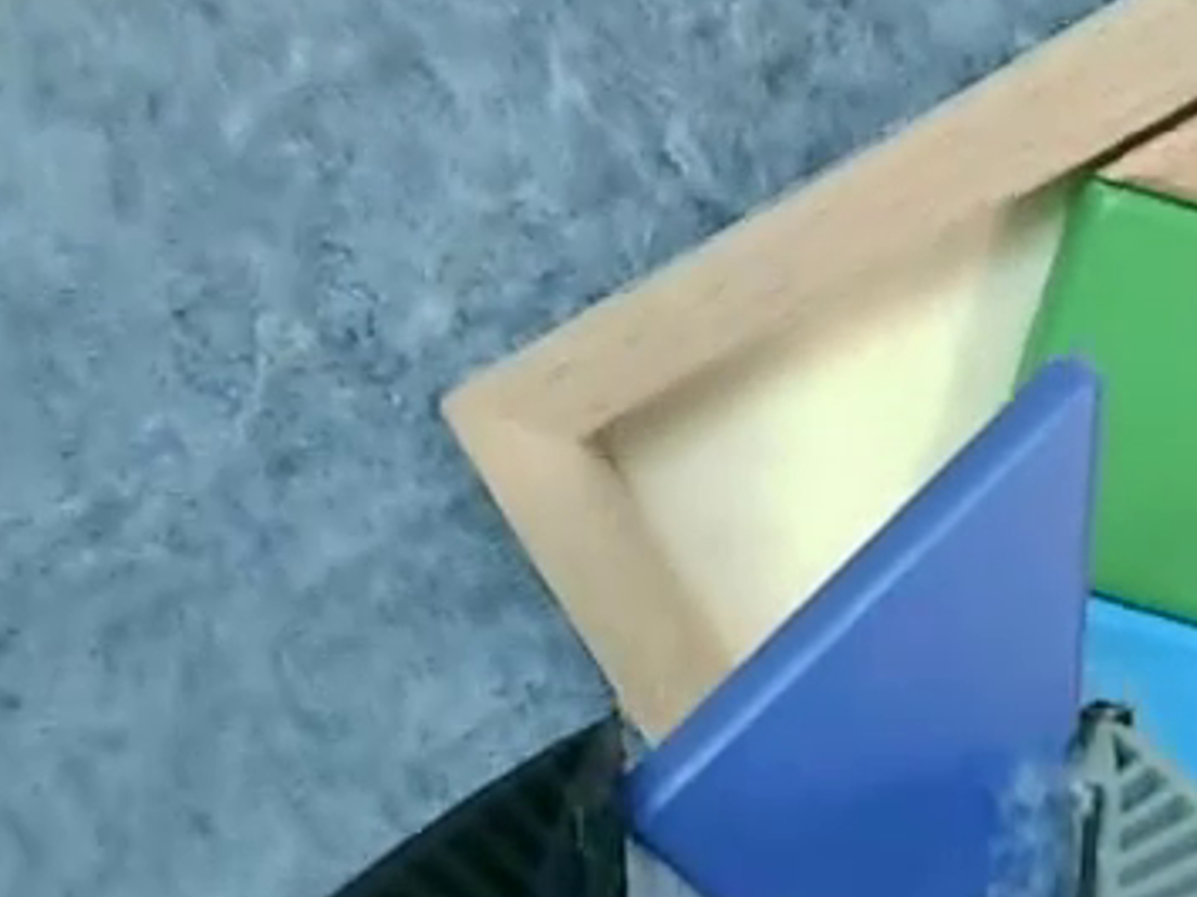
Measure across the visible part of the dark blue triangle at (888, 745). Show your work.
Actual span: about 3.2 cm
Edges: (677, 728), (1063, 760)
Span in pixels = sqrt((1063 - 677)^2 + (760 - 728)^2) = 387 px
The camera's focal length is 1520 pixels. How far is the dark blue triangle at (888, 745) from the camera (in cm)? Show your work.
Depth = focal length * actual span / span in pixels = 1520 * 3.2 / 387 = 12.6 cm
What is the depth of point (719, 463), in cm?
14.7
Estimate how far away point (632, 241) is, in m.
0.145
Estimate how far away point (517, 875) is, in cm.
10.7
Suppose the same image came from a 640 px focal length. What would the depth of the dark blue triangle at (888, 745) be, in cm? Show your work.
Depth = focal length * actual span / span in pixels = 640 * 3.2 / 387 = 5.3 cm
